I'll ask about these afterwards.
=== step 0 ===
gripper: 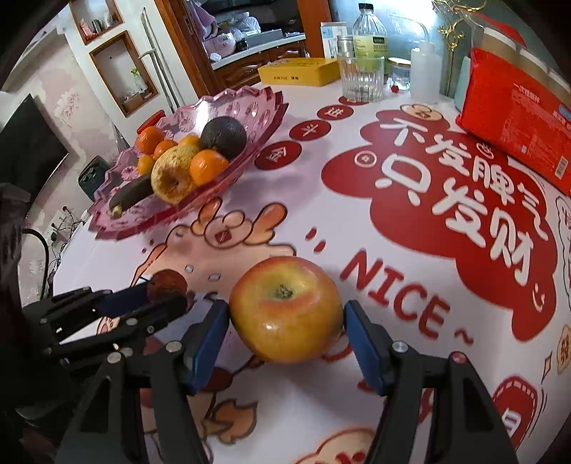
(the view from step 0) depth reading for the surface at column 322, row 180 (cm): 21.6
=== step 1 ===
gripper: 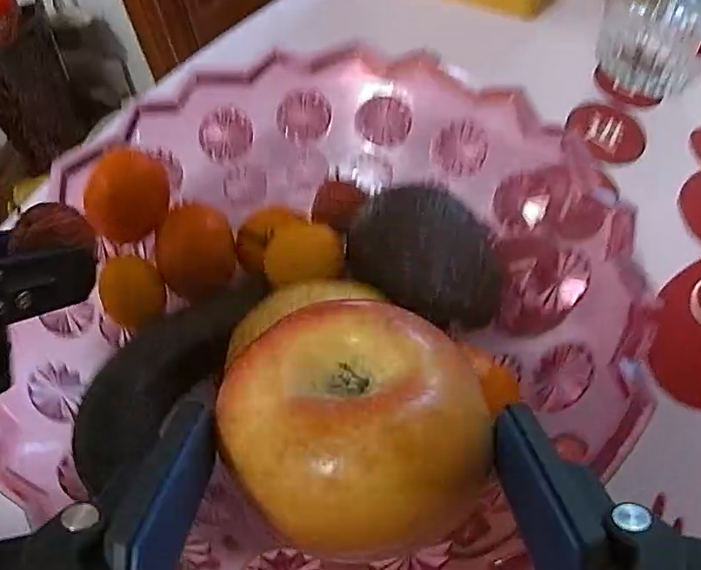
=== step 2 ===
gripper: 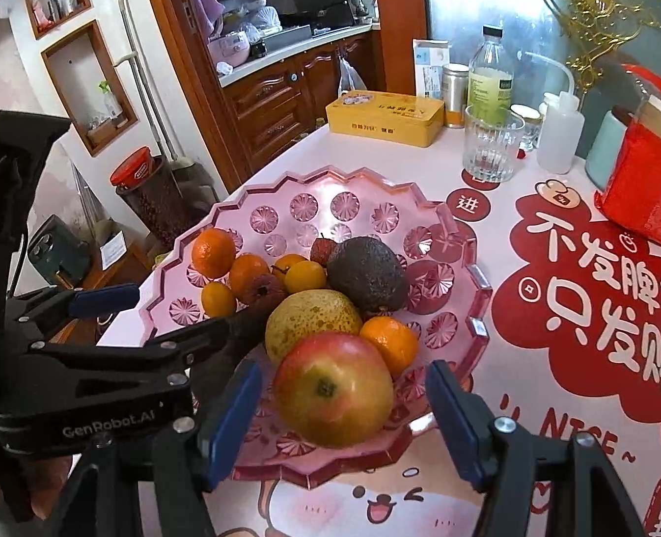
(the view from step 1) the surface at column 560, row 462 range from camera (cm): 9.4
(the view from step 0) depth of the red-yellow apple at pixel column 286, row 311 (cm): 10.2
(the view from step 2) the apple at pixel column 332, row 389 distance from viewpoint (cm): 14.0
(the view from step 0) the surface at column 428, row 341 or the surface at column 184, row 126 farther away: surface at column 184, row 126
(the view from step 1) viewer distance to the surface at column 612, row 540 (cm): 7.2
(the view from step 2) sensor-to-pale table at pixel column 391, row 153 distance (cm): 42.1
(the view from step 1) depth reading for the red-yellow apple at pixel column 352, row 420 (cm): 10.2
